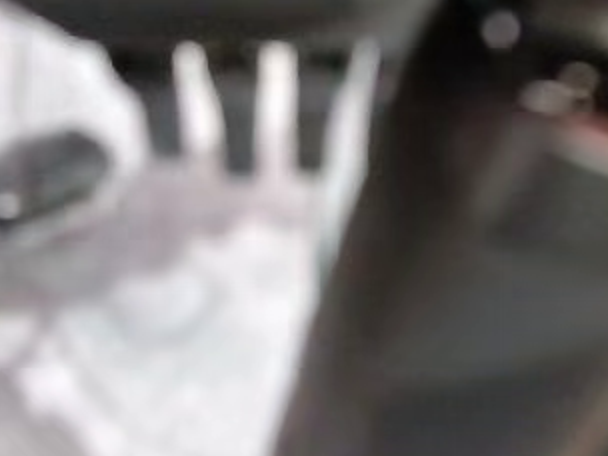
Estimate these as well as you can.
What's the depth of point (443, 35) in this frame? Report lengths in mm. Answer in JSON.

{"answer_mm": 57}

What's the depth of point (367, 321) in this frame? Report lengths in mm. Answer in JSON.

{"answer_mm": 66}

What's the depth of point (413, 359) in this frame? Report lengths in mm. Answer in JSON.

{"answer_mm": 63}

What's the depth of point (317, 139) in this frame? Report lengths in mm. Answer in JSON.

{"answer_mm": 168}

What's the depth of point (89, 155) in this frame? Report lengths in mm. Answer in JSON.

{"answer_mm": 465}

